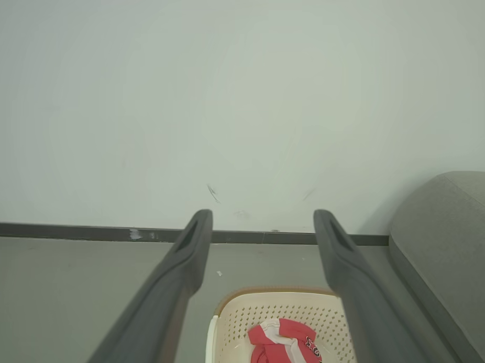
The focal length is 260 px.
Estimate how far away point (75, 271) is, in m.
0.60
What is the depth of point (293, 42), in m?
0.49
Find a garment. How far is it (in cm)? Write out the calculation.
Location: (286, 353)
Endpoints: (255, 347), (316, 347)
Span in the image = 316 - 255 = 61 px
Actual span ~ 12.1 cm
Depth = focal length * actual span / span in the image = 260 * 12.1 / 61 = 51.6 cm
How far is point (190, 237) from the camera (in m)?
0.09
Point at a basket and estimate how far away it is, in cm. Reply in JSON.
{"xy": [307, 305], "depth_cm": 50.7}
